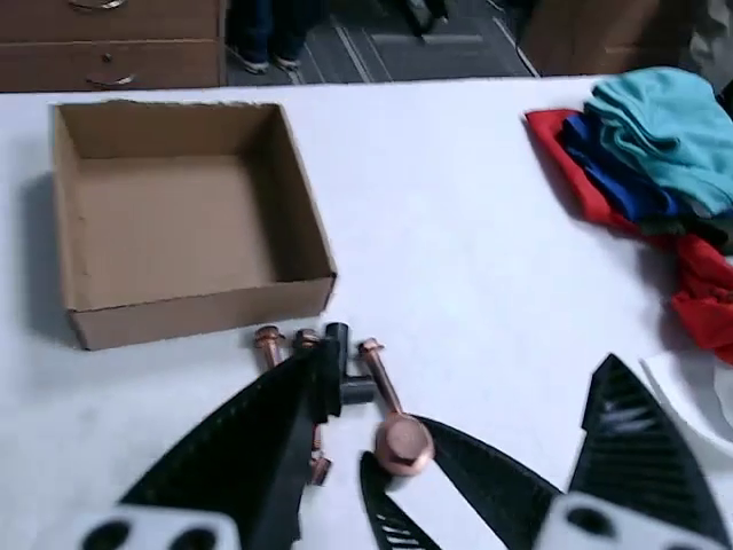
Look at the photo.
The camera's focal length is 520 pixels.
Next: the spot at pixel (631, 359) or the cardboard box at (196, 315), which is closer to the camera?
Between the spot at pixel (631, 359) and the cardboard box at (196, 315), the one that comes first in depth is the cardboard box at (196, 315).
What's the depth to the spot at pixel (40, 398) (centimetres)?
The distance from the camera to the spot at pixel (40, 398) is 28.8 centimetres.
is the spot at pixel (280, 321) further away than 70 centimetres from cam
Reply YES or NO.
NO
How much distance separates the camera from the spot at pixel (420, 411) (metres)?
The range from the camera to the spot at pixel (420, 411) is 0.343 metres.
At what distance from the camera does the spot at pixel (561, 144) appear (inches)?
Looking through the camera, the spot at pixel (561, 144) is about 20.6 inches away.
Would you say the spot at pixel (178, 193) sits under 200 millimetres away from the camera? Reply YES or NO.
NO
